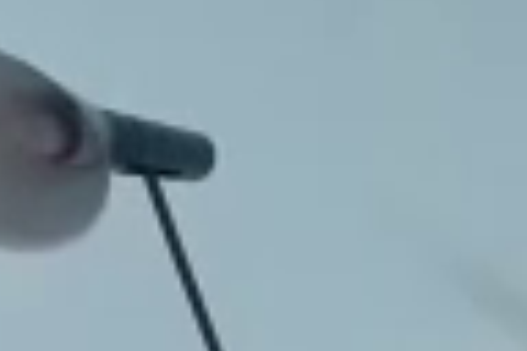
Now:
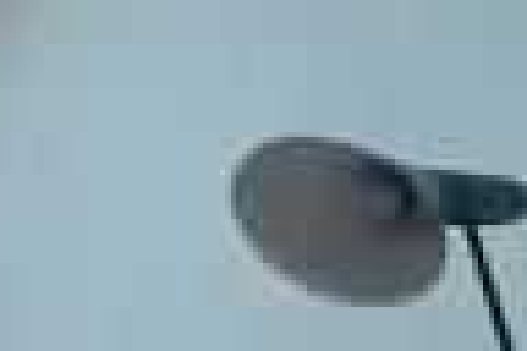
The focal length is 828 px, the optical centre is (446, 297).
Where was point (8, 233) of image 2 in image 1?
out of view
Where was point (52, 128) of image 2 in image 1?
out of view
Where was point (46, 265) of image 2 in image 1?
out of view
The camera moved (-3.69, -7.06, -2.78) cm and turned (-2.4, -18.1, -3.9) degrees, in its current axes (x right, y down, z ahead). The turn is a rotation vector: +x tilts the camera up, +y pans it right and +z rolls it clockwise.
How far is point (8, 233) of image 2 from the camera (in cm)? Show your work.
Same point in image 1: out of view, so can't triangulate
Depth by eye ≈ 172.7 cm
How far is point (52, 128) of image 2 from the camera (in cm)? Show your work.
Same point in image 1: out of view, so can't triangulate
Depth by eye ≈ 158.8 cm
